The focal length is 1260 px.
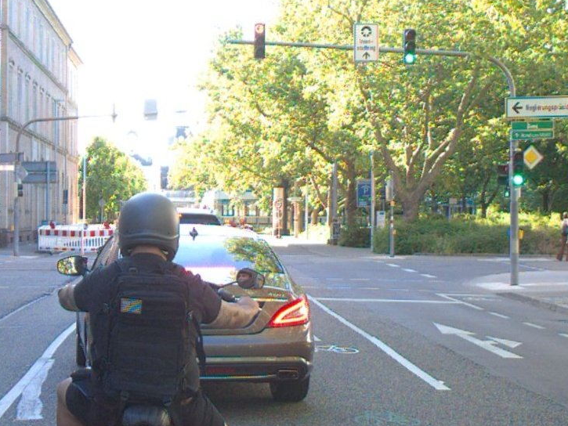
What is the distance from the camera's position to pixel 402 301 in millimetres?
24175

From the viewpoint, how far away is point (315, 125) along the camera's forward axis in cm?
7030

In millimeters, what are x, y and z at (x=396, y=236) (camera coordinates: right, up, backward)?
(4916, -983, -56077)

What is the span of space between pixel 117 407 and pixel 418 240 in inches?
1990

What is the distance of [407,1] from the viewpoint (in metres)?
49.4

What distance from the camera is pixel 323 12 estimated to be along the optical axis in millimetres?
53332

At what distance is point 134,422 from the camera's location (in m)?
5.10

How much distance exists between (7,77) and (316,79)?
48.5ft

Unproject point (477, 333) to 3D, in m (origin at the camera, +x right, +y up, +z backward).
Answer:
(2.63, -1.58, -17.43)

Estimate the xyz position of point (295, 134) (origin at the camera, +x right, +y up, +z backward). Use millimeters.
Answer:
(722, 4659, -78876)

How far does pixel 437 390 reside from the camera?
11.6 meters

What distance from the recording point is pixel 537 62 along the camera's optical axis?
5087 cm

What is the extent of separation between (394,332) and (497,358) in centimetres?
291

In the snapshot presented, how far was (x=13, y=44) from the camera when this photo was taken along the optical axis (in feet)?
205

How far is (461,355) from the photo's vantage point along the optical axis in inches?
580

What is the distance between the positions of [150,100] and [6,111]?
37.1 ft

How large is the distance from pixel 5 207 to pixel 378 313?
41.5 meters
